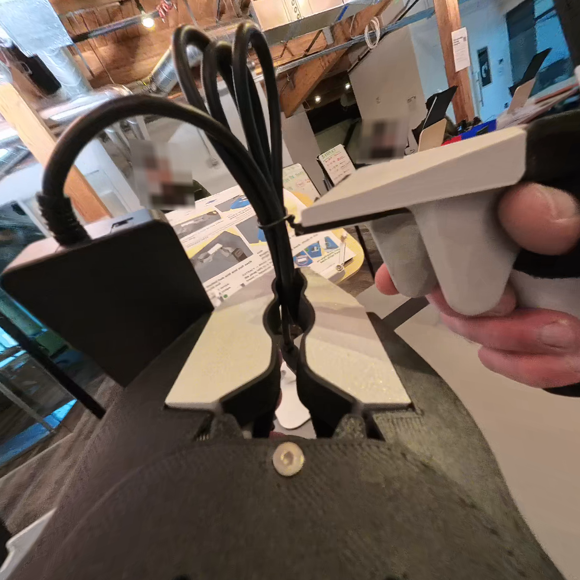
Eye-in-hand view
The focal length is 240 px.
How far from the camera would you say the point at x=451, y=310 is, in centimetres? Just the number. 12.7
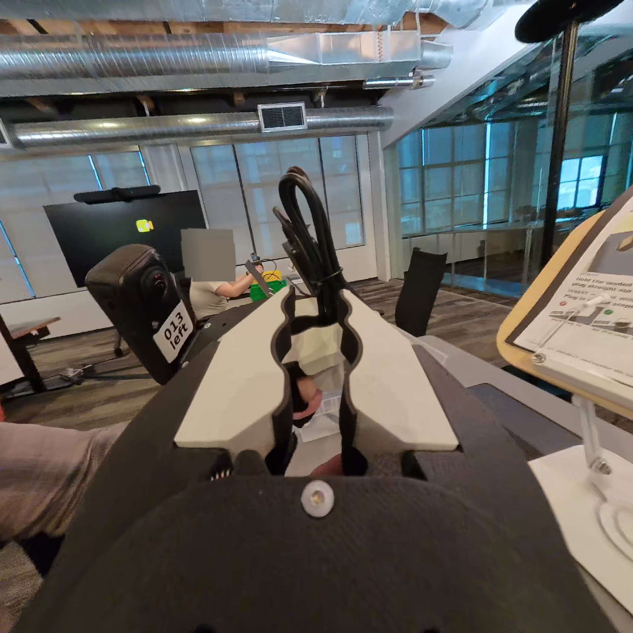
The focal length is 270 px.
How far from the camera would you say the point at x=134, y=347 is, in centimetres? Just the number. 17.9
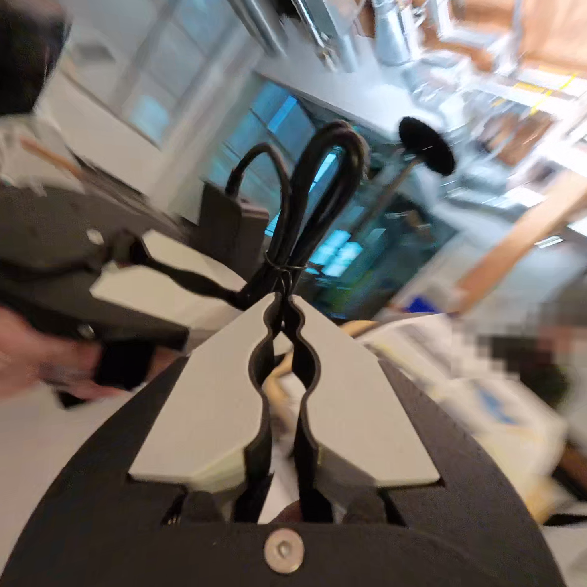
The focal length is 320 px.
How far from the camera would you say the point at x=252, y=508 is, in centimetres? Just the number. 39.9
